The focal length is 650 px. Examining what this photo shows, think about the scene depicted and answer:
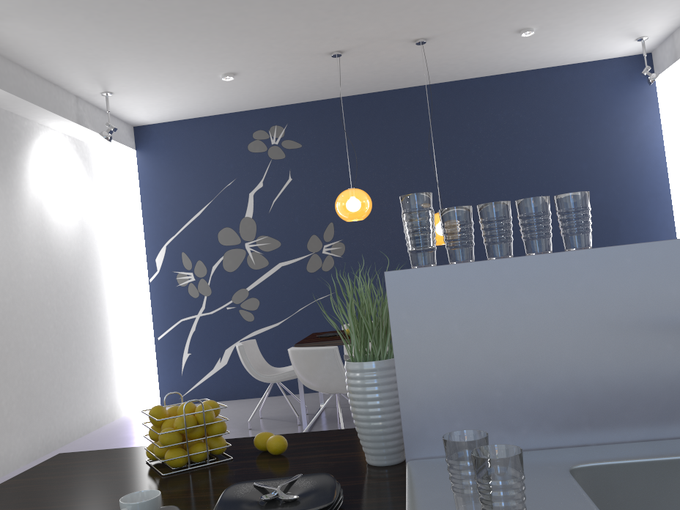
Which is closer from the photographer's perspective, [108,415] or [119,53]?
[119,53]

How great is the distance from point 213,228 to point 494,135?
11.6 ft

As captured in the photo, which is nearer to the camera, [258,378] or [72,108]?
[258,378]

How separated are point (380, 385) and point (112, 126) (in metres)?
5.97

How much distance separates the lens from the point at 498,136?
25.1 ft

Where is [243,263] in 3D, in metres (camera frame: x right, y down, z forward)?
(-1.18, 0.10, 7.91)

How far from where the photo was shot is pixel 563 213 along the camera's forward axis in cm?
135

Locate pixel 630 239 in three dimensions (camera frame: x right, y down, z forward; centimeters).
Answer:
(331, -18, 745)

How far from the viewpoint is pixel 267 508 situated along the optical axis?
3.89 ft

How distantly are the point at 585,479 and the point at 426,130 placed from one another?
681 centimetres

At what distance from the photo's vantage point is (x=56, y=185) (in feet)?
22.0

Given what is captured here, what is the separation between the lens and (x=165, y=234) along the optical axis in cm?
802

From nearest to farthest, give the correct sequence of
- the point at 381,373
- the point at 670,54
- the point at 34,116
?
the point at 381,373 < the point at 34,116 < the point at 670,54

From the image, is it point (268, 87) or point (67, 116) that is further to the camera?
point (268, 87)

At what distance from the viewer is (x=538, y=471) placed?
1180 mm

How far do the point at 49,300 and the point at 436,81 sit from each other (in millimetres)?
4877

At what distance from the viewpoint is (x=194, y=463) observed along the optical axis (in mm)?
1700

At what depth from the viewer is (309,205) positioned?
25.7ft

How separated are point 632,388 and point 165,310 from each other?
23.7 feet

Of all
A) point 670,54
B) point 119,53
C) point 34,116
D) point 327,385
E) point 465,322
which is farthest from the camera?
point 670,54

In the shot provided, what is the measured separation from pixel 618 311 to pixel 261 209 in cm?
680

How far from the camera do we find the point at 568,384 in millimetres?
1317

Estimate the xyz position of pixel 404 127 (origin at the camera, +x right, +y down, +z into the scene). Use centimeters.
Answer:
(77, -152, 775)
